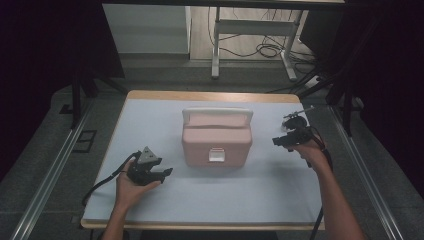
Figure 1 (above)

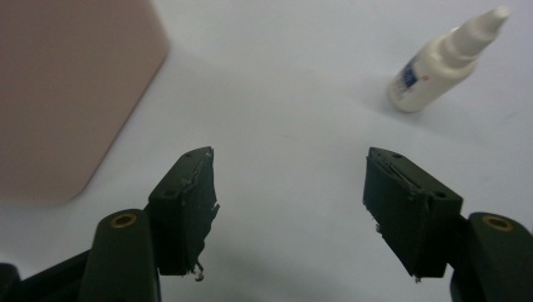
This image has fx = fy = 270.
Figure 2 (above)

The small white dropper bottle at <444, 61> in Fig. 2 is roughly 3cm across.
